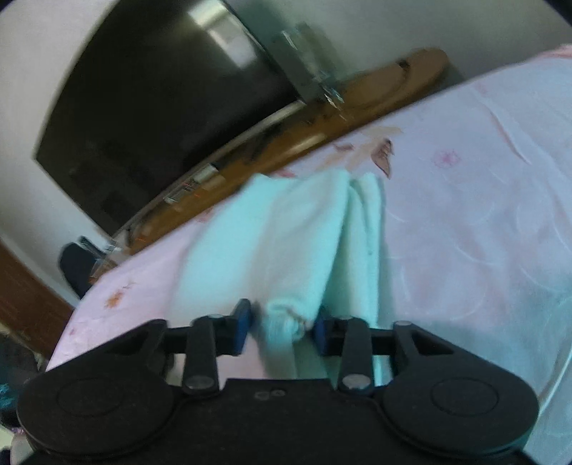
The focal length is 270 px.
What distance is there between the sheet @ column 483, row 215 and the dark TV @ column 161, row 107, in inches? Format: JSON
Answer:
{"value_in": 33.9}
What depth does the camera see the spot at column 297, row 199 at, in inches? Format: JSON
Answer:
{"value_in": 7.9}
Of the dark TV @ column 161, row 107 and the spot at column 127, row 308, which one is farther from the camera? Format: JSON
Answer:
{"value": "dark TV @ column 161, row 107"}
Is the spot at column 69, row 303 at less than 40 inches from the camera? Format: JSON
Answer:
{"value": false}
